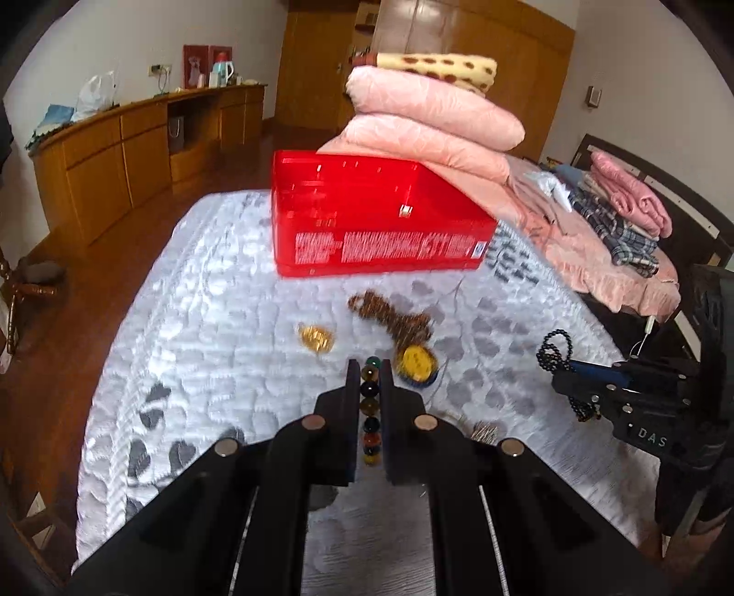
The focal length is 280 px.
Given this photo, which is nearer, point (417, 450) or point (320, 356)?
point (417, 450)

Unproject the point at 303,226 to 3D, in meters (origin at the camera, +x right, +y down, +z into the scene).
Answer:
(-0.055, -0.063, 0.227)

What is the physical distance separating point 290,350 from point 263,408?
53 mm

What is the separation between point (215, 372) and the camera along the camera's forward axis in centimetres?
17.6

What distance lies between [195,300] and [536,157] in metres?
3.901

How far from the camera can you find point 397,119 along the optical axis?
82.4 cm

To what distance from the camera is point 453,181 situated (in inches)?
32.37

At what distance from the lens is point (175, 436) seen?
0.134 meters

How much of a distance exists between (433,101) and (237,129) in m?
1.962

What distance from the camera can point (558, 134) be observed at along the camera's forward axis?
231.1cm

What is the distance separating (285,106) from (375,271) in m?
4.140

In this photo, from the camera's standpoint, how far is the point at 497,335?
10.03 inches

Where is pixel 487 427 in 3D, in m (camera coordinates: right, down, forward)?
(0.088, 0.093, 0.182)

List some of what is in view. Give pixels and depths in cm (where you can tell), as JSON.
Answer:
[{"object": "grey-patterned bedspread", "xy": [193, 321], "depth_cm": 20.3}, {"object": "red plastic box", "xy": [376, 220], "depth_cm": 24.4}, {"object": "yellow oval pendant", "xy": [415, 361], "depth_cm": 21.0}, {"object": "multicoloured bead bracelet", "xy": [370, 413]}, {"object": "small gold pendant", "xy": [315, 338], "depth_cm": 21.3}, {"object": "brown bead necklace", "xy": [390, 317]}]

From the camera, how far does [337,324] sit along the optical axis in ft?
0.763

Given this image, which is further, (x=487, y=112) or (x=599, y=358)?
(x=487, y=112)

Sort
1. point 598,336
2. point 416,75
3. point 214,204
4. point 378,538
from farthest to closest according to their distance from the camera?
point 416,75
point 214,204
point 598,336
point 378,538

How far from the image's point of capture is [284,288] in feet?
0.825
